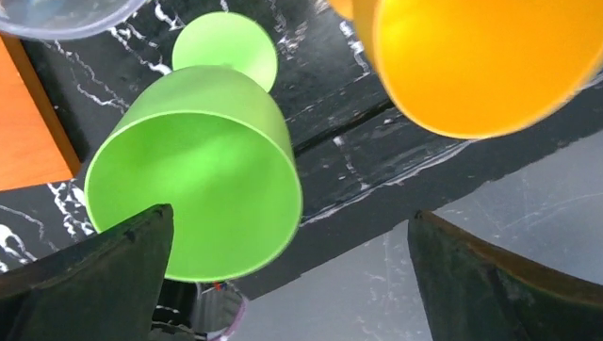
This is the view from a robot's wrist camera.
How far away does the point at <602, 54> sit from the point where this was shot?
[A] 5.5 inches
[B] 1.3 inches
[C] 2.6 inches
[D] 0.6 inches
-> [A] 5.5 inches
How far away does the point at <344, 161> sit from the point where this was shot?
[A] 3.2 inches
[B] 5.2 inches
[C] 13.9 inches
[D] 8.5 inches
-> [C] 13.9 inches
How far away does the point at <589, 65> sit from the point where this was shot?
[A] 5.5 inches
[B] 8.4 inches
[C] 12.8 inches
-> [A] 5.5 inches
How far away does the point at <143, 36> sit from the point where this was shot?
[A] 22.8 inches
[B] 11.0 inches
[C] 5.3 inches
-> [B] 11.0 inches
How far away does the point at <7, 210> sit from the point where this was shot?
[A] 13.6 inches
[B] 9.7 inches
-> [A] 13.6 inches
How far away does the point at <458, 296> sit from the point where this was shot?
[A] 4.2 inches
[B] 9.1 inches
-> [A] 4.2 inches
